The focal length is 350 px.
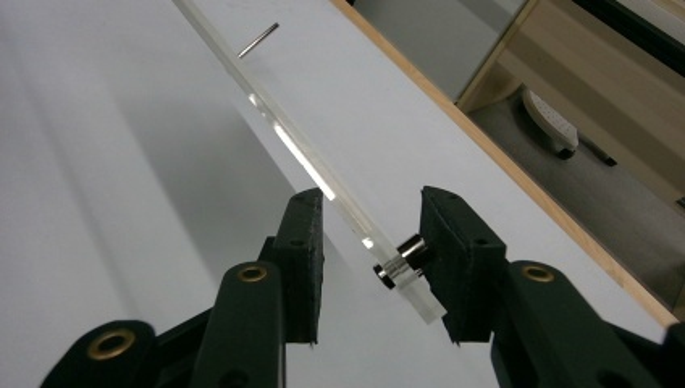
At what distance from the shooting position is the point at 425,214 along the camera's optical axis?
0.100 meters

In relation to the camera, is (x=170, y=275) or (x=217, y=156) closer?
(x=170, y=275)

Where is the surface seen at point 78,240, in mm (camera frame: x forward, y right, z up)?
(239, -181, -32)

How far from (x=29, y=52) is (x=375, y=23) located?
5.321 ft

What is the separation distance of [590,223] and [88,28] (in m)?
1.722

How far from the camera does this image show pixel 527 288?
0.210 feet

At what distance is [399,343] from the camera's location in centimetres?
26.8

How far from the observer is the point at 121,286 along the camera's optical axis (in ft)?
0.756

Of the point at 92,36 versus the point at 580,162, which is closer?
the point at 92,36

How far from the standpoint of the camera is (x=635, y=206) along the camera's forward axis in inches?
64.74

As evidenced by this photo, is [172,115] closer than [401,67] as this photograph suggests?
Yes

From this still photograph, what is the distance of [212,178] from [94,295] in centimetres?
12.2

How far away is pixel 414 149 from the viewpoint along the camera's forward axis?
0.417 m

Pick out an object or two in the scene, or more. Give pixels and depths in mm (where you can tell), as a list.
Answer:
- small metal stud (401, 262): 94 mm
- plate (315, 173)

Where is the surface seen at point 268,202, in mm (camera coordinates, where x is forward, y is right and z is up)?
(307, -64, -8)

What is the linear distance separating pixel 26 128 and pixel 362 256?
0.289m

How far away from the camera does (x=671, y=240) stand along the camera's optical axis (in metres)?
1.560

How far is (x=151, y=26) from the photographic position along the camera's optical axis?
399 mm
